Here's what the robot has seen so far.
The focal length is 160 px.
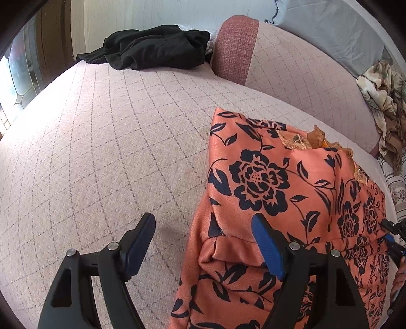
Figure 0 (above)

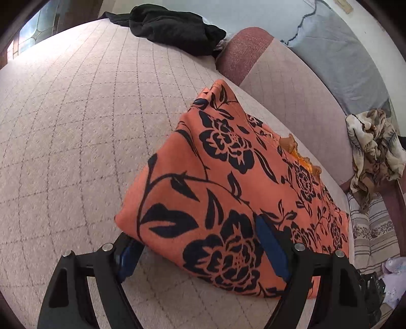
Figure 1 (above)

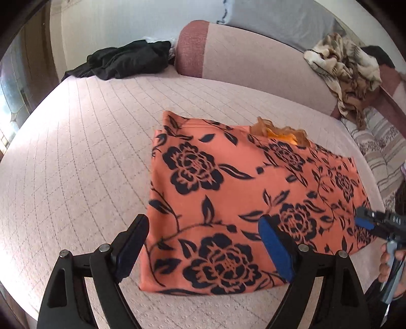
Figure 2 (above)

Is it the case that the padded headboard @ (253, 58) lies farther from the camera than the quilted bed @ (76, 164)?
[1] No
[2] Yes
[2]
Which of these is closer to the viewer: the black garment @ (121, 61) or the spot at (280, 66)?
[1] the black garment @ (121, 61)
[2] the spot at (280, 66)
[1]
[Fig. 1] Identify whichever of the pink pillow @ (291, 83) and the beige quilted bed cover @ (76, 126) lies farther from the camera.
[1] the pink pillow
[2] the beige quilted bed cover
[1]
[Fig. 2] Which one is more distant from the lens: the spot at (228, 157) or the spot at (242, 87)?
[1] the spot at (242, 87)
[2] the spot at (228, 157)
[1]
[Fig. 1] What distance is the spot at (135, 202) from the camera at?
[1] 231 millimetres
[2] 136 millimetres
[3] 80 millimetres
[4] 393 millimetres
[3]
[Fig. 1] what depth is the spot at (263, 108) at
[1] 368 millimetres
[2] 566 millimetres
[1]
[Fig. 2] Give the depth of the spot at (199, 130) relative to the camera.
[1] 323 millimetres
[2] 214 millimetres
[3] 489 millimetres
[2]
